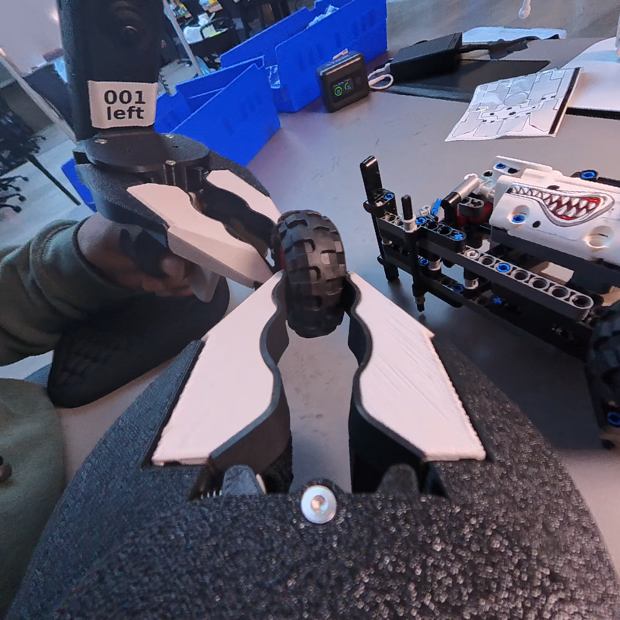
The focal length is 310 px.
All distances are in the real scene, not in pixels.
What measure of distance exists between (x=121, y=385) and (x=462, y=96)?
523 mm

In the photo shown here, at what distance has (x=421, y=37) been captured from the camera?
111.94 inches

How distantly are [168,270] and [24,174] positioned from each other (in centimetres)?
631.1

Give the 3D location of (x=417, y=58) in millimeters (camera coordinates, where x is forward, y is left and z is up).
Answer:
(472, -171, 395)

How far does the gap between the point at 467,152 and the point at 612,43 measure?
24.4 centimetres

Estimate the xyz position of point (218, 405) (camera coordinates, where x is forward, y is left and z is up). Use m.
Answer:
(0.075, 0.021, -0.022)

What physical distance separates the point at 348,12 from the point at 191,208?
0.613 metres

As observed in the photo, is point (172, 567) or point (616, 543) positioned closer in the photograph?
point (172, 567)

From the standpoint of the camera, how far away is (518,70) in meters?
0.392

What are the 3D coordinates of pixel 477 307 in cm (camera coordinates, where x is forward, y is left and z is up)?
(17.0, -9.5, 0.2)

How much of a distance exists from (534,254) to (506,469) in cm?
12.5

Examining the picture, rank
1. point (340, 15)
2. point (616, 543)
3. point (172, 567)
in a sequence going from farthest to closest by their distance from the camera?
1. point (340, 15)
2. point (616, 543)
3. point (172, 567)

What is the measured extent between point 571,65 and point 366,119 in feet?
0.817

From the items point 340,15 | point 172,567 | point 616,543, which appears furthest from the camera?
point 340,15

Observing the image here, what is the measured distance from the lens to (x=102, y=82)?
17.7cm

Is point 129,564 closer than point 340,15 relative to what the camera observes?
Yes

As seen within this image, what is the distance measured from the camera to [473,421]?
0.069m

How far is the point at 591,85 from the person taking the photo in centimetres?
31.1

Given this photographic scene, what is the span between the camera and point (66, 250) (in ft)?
0.814

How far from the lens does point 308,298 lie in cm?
12.0

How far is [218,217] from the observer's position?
0.663 feet

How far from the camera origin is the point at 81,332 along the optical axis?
0.321 metres

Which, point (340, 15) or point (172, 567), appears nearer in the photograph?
point (172, 567)
